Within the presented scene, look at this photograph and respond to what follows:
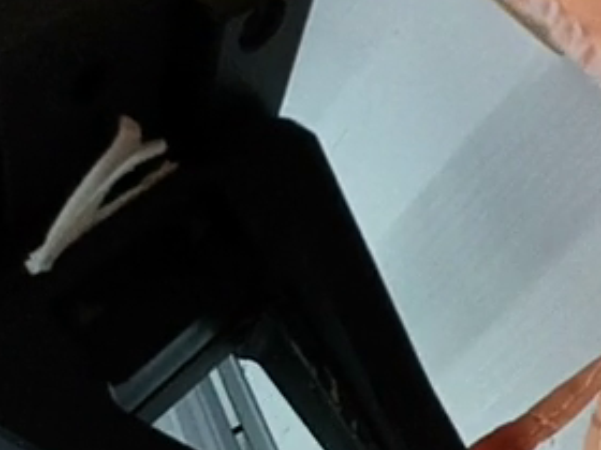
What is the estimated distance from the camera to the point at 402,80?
25.0 centimetres

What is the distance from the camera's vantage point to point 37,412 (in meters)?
0.079

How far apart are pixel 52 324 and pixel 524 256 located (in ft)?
0.477

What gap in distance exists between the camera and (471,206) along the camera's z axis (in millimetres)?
215

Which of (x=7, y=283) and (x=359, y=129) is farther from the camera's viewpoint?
(x=359, y=129)

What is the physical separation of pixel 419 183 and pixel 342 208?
0.131 m

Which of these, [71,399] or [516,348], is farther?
[516,348]

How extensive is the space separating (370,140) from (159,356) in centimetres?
17.0

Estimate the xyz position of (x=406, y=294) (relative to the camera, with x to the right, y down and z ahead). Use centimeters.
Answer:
(3.3, 2.1, 22.5)

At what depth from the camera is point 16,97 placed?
0.082m

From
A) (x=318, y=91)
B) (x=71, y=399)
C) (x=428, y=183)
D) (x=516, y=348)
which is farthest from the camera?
(x=318, y=91)

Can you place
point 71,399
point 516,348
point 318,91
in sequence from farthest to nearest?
point 318,91 → point 516,348 → point 71,399

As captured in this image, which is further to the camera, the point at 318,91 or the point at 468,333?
the point at 318,91

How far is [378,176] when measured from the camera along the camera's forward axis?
246 mm

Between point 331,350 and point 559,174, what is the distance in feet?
0.383

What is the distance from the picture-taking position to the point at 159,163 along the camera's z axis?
100 mm

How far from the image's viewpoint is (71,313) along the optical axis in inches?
3.56

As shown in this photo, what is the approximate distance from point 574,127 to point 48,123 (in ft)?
0.502

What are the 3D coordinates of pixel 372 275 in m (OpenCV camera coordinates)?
(0.010, 0.007, 0.104)

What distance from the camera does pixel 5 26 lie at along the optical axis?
0.256 ft

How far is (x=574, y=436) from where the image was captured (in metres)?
0.171

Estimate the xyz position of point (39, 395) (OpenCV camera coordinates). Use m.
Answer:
(-0.030, 0.019, 0.079)

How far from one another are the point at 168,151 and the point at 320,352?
37 millimetres
